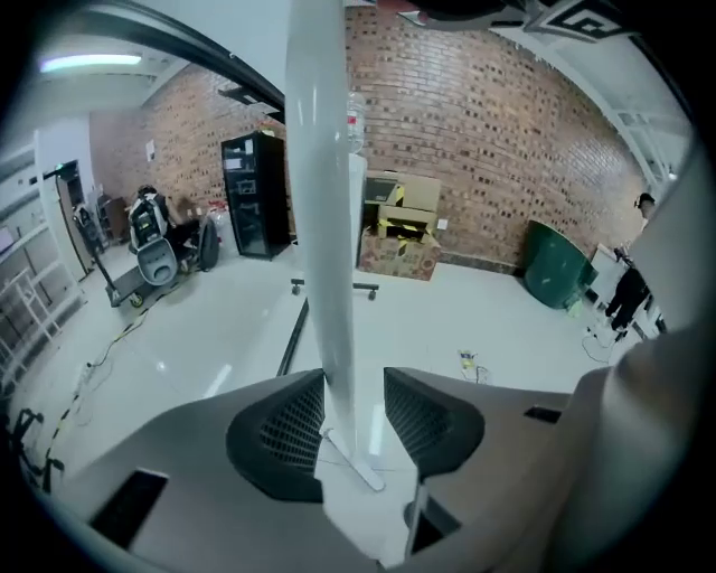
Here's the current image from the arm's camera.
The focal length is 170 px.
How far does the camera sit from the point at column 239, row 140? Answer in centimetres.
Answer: 89.4 cm from the camera.
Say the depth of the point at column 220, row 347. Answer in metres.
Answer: I'd say 0.685 m.
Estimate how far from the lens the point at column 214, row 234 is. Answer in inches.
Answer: It's about 47.1 in away.
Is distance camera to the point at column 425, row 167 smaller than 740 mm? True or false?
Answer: false
